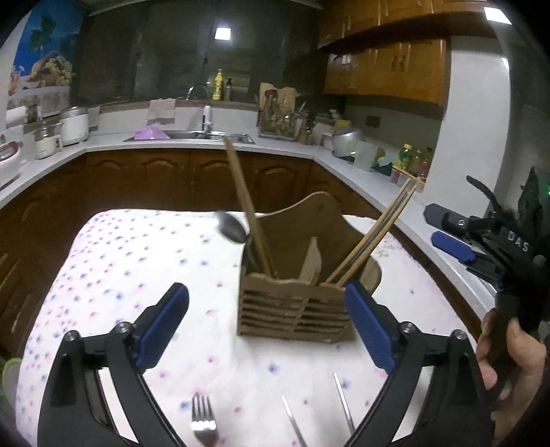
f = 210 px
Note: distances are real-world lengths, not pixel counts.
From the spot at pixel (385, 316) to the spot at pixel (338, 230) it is 16.8 cm.
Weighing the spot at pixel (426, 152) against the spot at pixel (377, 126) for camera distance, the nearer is the spot at pixel (426, 152).
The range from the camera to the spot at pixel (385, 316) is 7.6 cm.
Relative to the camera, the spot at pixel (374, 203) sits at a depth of 67.7 cm.
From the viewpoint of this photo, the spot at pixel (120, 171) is 100.8 cm away.
